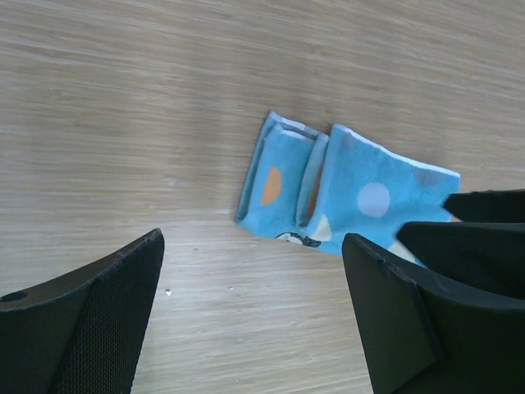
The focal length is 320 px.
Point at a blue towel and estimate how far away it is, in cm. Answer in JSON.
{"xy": [316, 188], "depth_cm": 35.8}
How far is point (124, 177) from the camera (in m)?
0.304
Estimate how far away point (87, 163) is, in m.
0.292
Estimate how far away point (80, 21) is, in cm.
28.0
